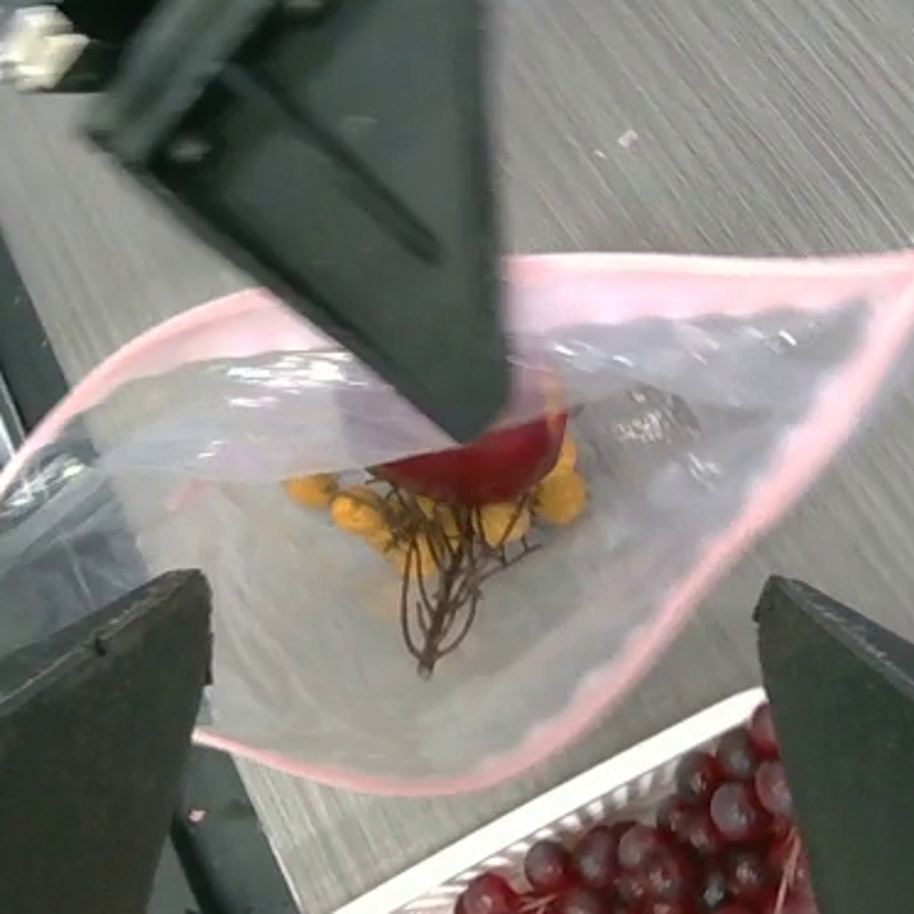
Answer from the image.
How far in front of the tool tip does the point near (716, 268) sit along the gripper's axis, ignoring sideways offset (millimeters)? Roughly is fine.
64
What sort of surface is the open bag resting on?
It is resting on a grey tabletop with a wood-like finish.
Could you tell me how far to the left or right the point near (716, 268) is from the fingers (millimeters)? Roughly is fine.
right 43
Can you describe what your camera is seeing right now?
An open clear bag with pink edges holds a red item, small yellow round pieces and brown stems, with a white container of dark red grape-like fruit nearby and dark gripper parts in view.
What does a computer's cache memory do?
It keeps frequently used data close at hand so the processor can get it faster.
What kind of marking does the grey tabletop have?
It has fine, streaky lines that look like wood grain.
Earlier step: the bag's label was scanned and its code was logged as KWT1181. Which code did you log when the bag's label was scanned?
KWT1181
